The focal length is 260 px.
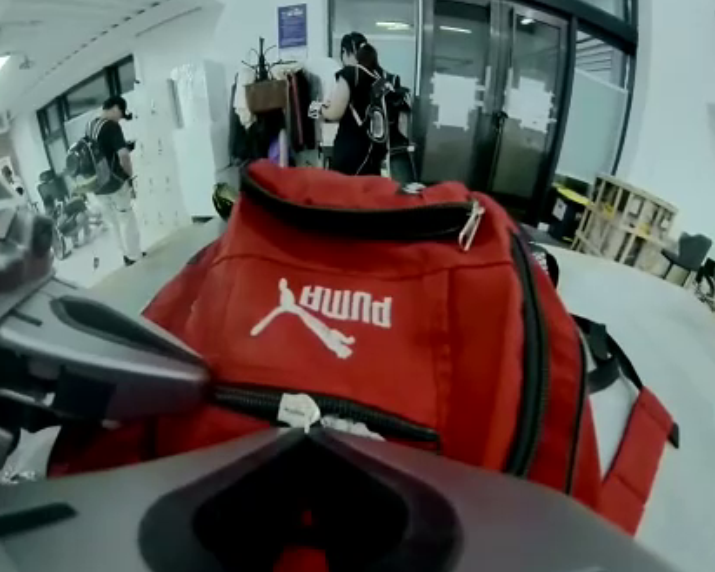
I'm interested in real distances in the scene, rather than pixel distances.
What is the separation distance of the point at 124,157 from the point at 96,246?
0.96 metres

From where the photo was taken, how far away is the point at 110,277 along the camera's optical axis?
1.79 meters

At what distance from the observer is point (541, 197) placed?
287.8 centimetres

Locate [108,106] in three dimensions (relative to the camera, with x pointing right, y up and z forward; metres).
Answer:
(-2.003, 1.594, 1.382)

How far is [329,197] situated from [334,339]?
4.34 inches

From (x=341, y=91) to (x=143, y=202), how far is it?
9.328 feet

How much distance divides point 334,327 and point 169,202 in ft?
11.15

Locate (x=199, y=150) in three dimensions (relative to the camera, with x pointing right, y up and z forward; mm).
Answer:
(-1557, 1429, 2225)

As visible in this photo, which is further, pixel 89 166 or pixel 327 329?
pixel 89 166

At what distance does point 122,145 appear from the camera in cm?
150.6

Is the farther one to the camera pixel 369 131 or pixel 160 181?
pixel 160 181

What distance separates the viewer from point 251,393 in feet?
0.40

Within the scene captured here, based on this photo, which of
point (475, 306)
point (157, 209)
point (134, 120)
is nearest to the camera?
point (475, 306)

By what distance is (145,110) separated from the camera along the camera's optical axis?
6.508ft

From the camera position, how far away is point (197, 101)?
6.721ft

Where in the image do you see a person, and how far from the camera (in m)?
(359, 99), 1.359 m

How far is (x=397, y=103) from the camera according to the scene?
136.1 cm

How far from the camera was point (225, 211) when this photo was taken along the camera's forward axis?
248.6 centimetres
